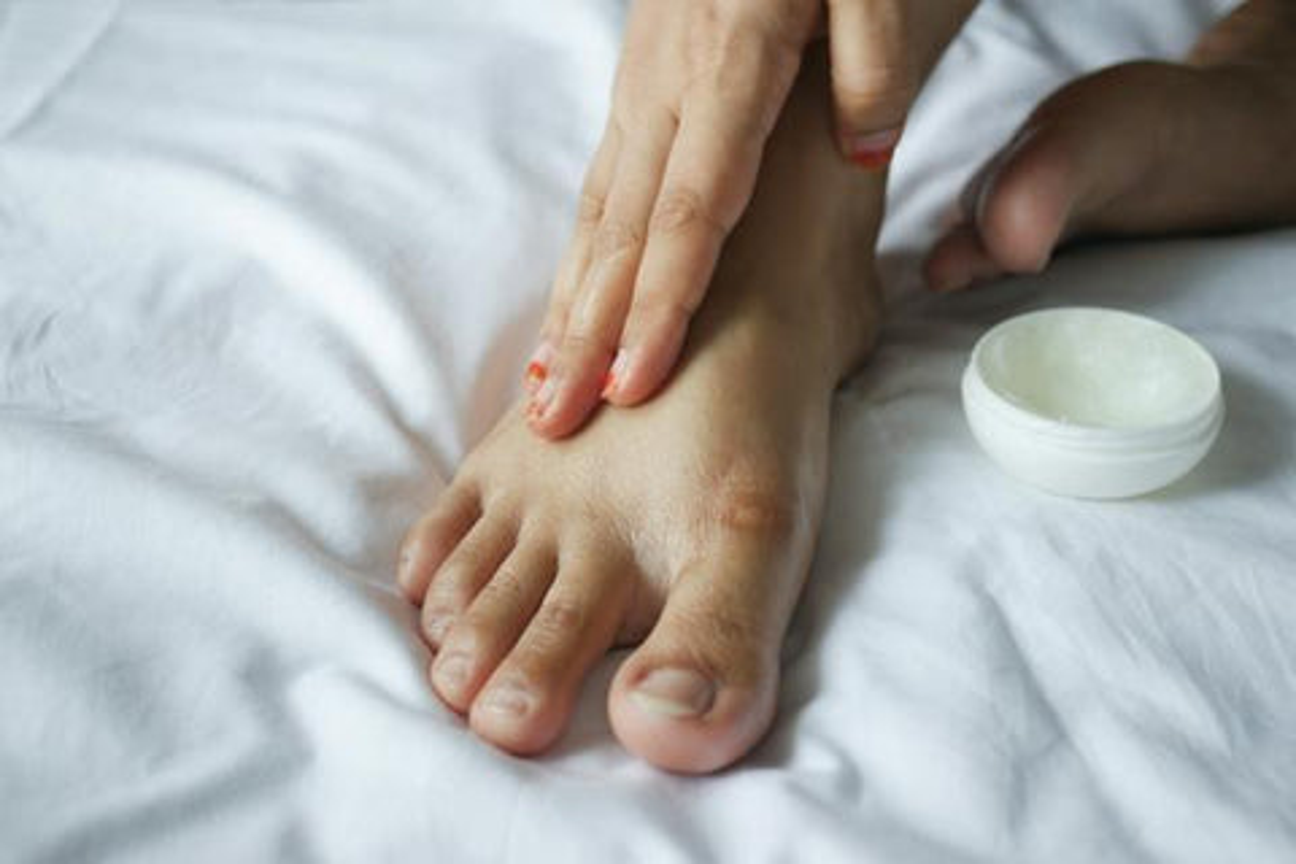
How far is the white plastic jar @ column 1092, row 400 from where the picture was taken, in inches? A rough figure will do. About 22 inches from the camera.
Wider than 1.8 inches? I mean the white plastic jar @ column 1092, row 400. yep
